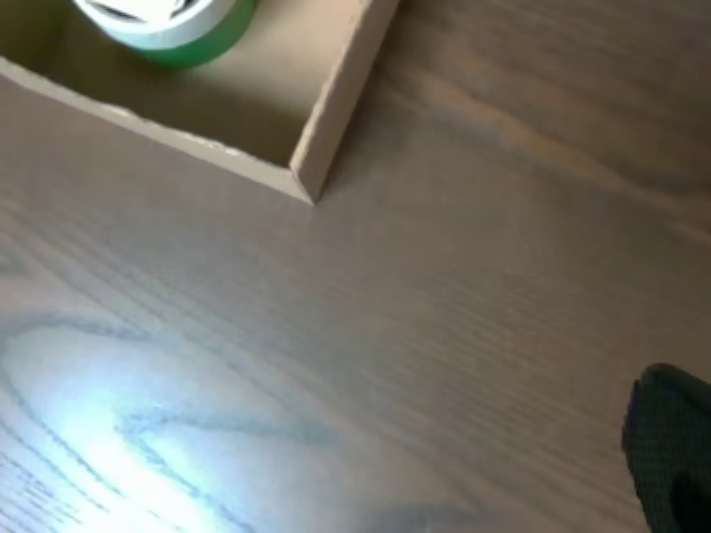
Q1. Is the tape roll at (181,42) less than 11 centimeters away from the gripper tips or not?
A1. no

